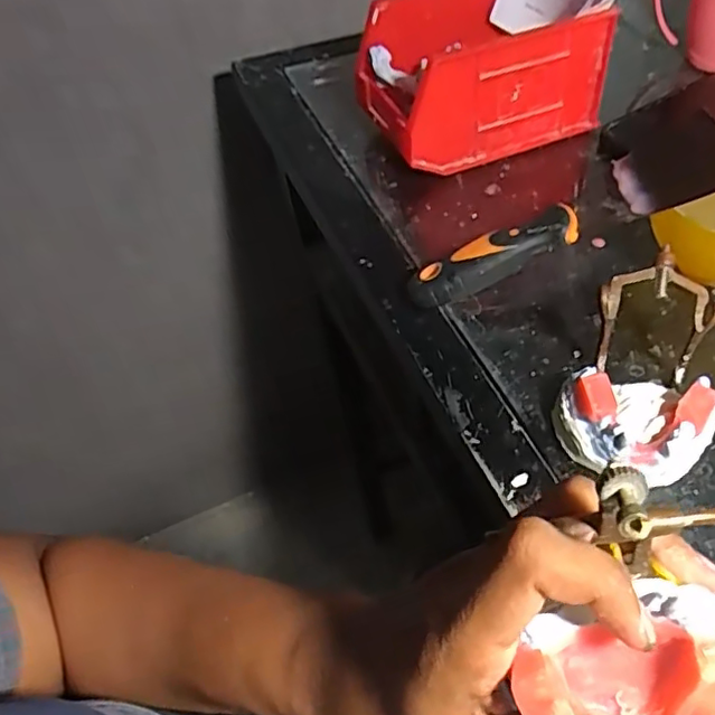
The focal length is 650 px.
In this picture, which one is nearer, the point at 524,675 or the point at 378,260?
the point at 524,675

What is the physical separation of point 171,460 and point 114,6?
19.93 inches

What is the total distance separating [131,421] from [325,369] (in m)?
0.247

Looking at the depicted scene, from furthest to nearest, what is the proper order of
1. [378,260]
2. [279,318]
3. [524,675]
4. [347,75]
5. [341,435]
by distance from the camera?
[341,435], [279,318], [347,75], [378,260], [524,675]

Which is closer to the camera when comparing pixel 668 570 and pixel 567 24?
pixel 668 570

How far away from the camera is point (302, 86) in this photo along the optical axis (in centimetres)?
61.7

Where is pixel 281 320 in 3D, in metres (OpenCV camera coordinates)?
(-0.087, -0.039, 0.837)

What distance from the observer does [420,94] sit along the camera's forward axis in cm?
45.1

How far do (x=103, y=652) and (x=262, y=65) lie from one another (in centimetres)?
51.7

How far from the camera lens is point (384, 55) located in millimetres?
502

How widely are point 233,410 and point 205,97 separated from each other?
36.9 centimetres

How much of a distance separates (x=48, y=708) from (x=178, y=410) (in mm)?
631

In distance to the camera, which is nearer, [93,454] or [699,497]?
[699,497]

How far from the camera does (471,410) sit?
0.364 meters

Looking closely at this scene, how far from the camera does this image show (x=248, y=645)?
0.894 ft

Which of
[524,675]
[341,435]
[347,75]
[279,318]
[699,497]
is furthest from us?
[341,435]

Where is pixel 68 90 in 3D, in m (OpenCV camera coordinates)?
(-0.248, -0.230, 0.666)

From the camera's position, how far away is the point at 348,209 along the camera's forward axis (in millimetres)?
506

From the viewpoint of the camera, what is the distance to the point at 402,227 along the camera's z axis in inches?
18.53

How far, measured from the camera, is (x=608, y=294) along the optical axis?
0.337m

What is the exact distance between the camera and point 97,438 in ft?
2.806

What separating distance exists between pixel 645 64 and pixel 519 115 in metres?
0.197

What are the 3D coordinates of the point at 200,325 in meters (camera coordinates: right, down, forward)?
(-0.180, -0.032, 0.830)
